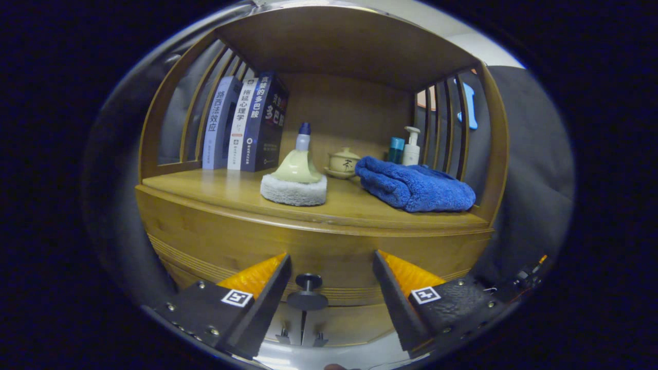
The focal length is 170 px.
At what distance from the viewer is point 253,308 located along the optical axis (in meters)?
0.060

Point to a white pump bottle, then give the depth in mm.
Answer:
(411, 147), 392 mm

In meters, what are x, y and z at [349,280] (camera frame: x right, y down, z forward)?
(0.017, 0.103, 0.148)

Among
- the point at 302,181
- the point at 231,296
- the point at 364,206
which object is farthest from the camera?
the point at 364,206

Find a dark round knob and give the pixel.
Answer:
(307, 293)

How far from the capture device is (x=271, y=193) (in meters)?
0.163

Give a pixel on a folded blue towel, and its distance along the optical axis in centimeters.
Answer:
(415,187), 17.6 centimeters

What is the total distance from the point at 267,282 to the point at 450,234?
0.625 feet

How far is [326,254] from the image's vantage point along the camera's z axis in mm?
141

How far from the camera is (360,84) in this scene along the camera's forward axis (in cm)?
42.7

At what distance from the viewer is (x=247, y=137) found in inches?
11.73

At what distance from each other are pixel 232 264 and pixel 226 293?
0.090 metres

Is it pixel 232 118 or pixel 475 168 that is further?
pixel 475 168

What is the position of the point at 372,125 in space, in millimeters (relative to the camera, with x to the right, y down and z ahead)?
(122, -231, 466)

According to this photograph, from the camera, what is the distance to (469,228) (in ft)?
0.546

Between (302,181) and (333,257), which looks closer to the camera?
(333,257)

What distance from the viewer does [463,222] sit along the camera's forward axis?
0.172 meters

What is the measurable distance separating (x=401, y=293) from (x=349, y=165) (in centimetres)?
32.3

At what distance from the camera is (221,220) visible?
12.9 cm

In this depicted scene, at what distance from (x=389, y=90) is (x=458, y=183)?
0.427 m

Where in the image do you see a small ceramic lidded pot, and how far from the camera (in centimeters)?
(343,162), 36.5 centimeters
